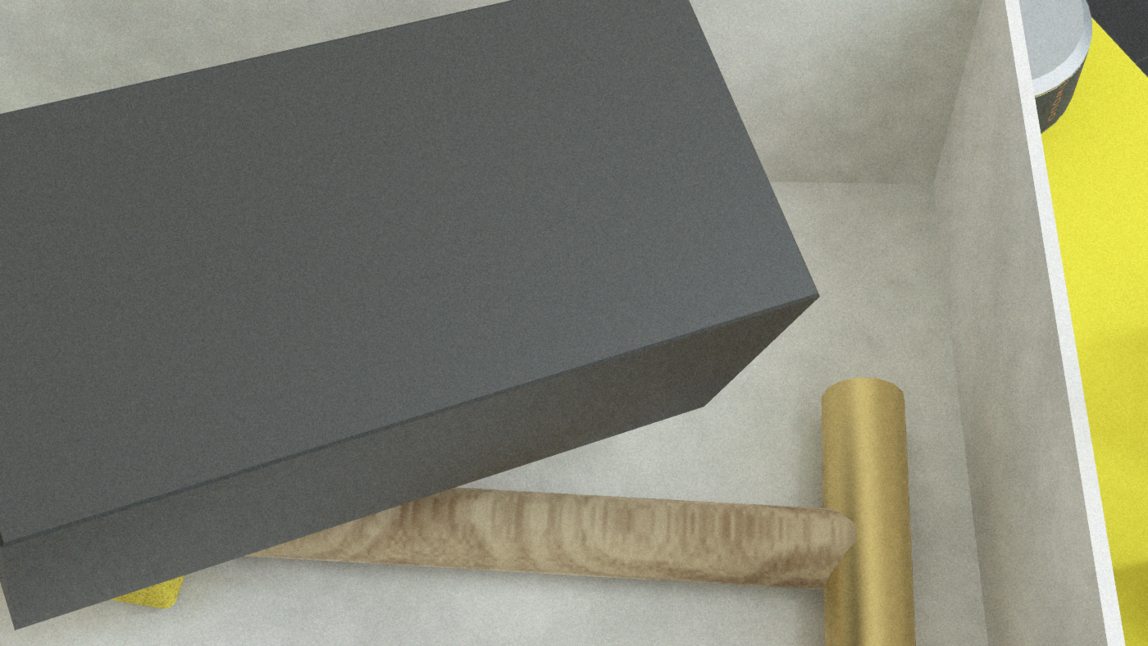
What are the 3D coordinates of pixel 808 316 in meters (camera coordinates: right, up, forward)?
(0.081, 0.002, 0.613)

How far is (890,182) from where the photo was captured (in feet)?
2.115

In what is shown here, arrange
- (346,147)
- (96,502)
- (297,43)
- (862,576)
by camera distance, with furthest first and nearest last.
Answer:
(297,43)
(862,576)
(346,147)
(96,502)

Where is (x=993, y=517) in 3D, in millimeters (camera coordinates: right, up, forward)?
(127, -59, 541)

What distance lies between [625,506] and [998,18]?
7.40 inches

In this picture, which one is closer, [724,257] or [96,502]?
[96,502]

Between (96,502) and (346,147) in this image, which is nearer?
(96,502)

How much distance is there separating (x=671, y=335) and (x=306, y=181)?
0.315 ft

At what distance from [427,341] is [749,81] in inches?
8.76

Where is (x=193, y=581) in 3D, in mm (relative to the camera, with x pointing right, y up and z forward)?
(-119, -81, 557)

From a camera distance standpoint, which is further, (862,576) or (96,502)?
(862,576)

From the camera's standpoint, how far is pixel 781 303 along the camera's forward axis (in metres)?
0.446

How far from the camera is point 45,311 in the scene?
398 millimetres

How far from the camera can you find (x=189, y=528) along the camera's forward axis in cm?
42.7

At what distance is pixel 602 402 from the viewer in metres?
0.471

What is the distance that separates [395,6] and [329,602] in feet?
0.627

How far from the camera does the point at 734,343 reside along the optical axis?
46.5 cm

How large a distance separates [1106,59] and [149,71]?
14.08 inches

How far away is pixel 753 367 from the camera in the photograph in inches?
23.67

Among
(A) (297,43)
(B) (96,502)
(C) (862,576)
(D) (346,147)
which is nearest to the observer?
(B) (96,502)

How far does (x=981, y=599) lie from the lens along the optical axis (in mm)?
553

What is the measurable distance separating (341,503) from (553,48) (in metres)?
0.131

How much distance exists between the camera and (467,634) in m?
0.547
